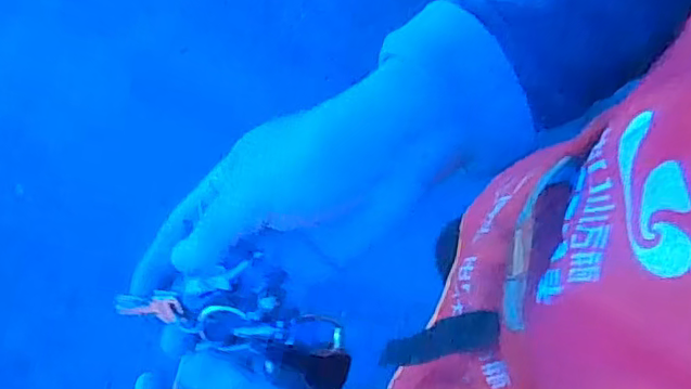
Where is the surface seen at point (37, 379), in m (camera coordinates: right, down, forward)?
(-0.705, 0.424, 1.444)

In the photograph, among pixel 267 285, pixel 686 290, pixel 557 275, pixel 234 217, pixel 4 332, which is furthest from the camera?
pixel 4 332

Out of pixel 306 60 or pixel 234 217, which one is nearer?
pixel 234 217

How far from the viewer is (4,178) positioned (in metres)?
1.56

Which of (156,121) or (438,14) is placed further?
(156,121)

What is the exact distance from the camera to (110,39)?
5.696 ft

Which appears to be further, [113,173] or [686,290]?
[113,173]

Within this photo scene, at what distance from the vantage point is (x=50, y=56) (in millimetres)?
1690

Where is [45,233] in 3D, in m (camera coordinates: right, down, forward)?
(-0.735, 0.095, 1.559)

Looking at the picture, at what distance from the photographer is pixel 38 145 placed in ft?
5.31

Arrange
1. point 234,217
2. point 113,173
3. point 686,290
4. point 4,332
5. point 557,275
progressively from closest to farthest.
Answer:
point 686,290 < point 557,275 < point 234,217 < point 4,332 < point 113,173

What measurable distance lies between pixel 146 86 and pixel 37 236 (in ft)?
1.59

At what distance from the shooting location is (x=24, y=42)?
168.8 centimetres

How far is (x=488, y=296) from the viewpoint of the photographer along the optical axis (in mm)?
512

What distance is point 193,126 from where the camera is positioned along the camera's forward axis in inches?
69.18

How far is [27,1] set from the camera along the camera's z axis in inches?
69.26

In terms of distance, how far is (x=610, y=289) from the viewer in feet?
0.84

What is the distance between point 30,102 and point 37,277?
459mm

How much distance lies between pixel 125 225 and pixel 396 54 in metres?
1.45

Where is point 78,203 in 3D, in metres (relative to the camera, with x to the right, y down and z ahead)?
(-0.670, 0.021, 1.608)

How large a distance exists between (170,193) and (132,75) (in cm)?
33.8

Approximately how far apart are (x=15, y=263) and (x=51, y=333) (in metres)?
0.19

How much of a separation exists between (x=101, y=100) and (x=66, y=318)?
1.891 ft
